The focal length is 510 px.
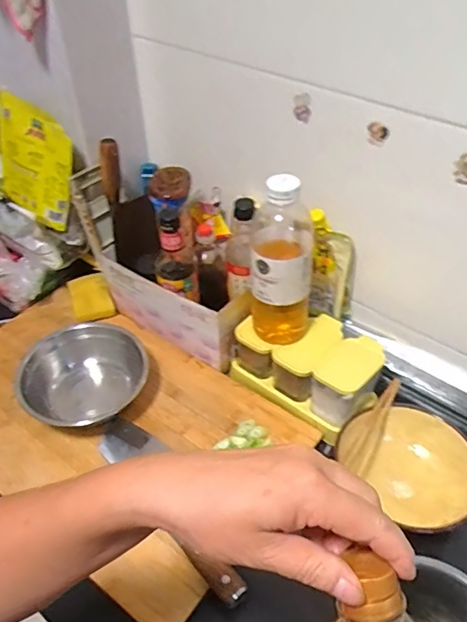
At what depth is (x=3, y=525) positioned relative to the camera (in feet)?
0.95

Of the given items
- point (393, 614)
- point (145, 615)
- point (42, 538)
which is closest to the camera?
point (393, 614)

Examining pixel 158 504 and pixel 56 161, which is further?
pixel 56 161

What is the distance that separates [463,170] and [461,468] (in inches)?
14.12

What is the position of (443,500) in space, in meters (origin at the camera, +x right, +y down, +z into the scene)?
(0.266, 0.240, 0.632)

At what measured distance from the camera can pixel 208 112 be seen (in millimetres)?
843

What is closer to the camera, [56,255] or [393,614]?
[393,614]

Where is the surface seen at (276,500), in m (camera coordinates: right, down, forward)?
(0.021, 0.093, 0.242)

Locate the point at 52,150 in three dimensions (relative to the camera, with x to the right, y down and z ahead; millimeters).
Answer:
(-262, -230, 751)

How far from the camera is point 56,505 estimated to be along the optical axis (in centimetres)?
27.8

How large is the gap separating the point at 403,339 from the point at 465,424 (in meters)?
0.15

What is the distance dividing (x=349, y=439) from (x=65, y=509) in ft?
1.46

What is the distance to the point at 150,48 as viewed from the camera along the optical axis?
75.7cm

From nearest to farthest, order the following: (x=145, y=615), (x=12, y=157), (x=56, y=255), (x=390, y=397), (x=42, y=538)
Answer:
(x=42, y=538) → (x=145, y=615) → (x=390, y=397) → (x=12, y=157) → (x=56, y=255)

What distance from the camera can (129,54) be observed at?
0.76 metres

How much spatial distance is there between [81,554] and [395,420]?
508 millimetres

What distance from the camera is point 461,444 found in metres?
0.64

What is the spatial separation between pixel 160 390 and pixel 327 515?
0.54 metres

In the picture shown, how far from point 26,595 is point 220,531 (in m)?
0.14

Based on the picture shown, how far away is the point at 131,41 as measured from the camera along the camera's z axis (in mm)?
750

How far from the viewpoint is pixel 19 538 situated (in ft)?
0.93

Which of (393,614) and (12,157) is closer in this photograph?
(393,614)

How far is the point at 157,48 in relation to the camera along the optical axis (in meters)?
0.76
